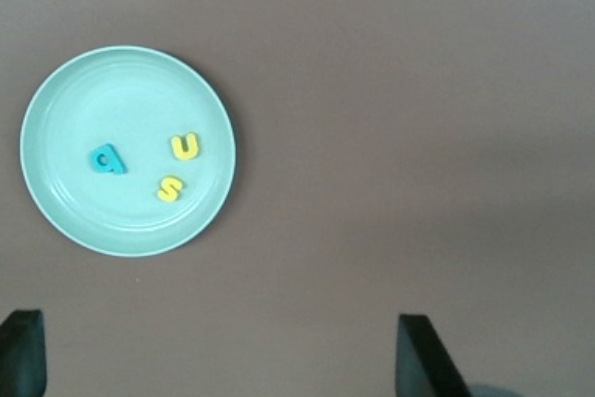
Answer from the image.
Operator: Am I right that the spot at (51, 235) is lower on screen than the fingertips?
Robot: no
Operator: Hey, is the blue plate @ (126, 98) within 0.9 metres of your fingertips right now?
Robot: yes
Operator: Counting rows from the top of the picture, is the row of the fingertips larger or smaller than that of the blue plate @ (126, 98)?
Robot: larger
